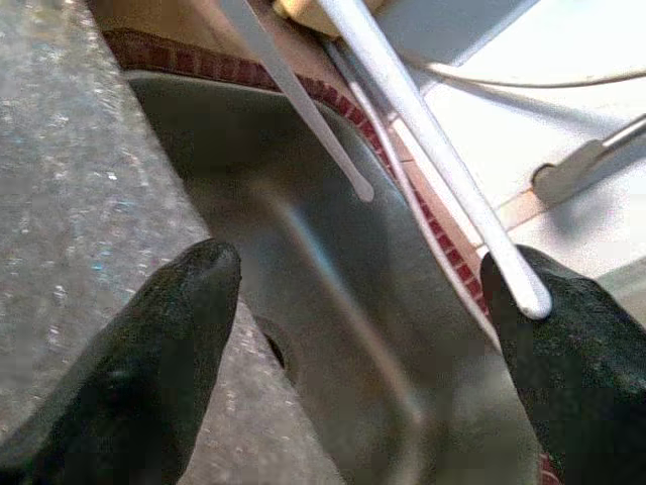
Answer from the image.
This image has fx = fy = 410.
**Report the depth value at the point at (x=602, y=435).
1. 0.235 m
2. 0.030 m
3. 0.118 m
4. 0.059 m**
4. 0.059 m

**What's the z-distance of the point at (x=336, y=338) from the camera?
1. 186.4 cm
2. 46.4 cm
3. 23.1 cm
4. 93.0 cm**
2. 46.4 cm

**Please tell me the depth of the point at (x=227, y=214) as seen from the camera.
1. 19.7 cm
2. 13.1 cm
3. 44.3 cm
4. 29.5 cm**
3. 44.3 cm

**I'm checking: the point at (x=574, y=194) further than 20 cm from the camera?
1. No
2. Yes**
2. Yes

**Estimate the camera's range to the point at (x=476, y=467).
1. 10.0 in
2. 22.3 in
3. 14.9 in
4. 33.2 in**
3. 14.9 in

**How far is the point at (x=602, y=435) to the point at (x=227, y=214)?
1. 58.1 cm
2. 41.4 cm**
2. 41.4 cm

